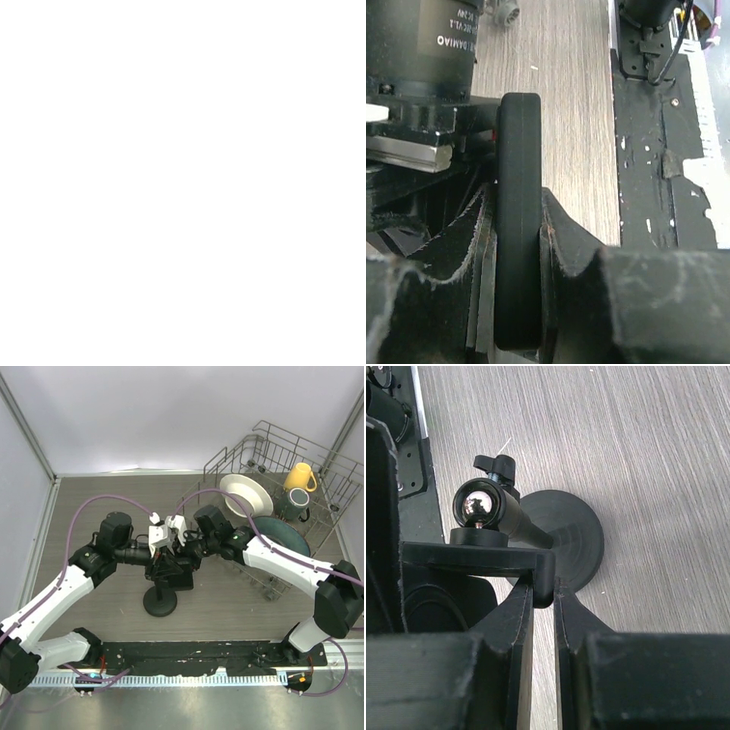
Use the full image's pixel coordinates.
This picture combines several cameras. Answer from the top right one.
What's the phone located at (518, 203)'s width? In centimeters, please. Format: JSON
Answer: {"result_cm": 1.2}
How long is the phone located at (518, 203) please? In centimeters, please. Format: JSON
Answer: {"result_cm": 6.8}
